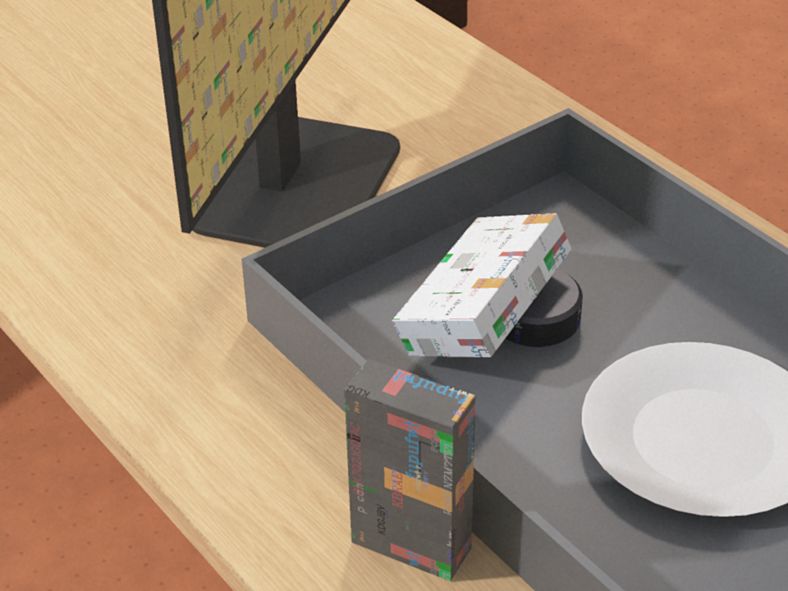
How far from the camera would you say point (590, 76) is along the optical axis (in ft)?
9.56

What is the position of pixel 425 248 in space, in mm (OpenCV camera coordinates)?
(31, -47, 1541)

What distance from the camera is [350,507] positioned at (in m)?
1.23

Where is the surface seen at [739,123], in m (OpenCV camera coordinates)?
(0.619, -0.308, 2.789)

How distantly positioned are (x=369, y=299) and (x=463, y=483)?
34.5 cm

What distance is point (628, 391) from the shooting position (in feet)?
4.48

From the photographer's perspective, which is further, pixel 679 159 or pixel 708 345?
pixel 679 159

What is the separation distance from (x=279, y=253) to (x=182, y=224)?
0.367ft

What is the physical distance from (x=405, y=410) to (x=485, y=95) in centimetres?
70.8

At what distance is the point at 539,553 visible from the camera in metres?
1.18

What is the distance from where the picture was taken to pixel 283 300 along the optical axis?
54.26 inches

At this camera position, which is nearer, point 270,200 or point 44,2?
point 270,200

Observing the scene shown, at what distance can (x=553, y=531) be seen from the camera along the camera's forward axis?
1162 millimetres

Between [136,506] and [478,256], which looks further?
[136,506]

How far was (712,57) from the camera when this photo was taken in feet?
9.71

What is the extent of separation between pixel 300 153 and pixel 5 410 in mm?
816

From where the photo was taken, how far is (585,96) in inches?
112.73

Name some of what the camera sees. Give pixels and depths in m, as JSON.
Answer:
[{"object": "plate", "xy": [693, 428], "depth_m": 1.339}]
